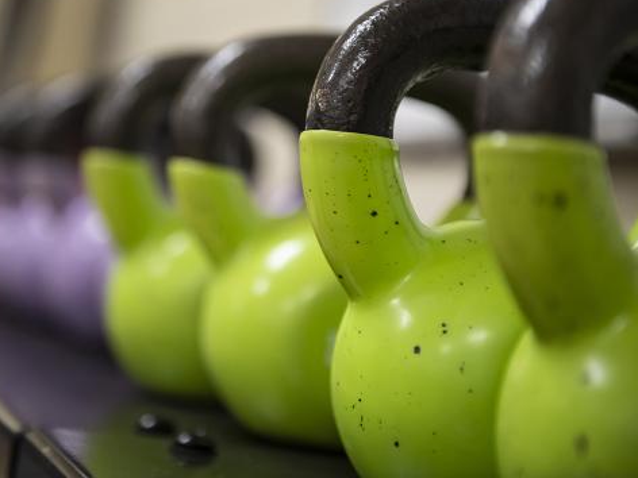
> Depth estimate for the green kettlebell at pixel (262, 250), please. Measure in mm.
Approximately 961 mm.
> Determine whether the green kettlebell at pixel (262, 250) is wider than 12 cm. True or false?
True.
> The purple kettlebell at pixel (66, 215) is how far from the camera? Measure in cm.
Approximately 147.5 cm.
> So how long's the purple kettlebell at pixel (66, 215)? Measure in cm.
Approximately 22.9 cm.
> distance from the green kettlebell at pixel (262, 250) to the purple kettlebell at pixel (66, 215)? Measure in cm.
Approximately 54.4 cm.
